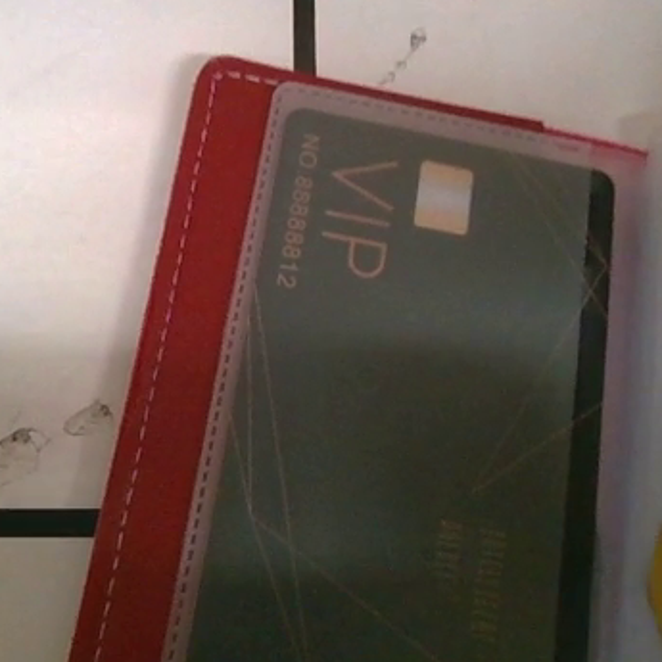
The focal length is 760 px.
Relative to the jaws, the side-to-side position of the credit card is 0.8 inches to the right.
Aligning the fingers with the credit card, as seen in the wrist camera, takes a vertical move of 0.1 inches up.
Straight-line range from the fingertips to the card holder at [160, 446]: 0.9 inches.
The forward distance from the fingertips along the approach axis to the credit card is 0.7 inches.
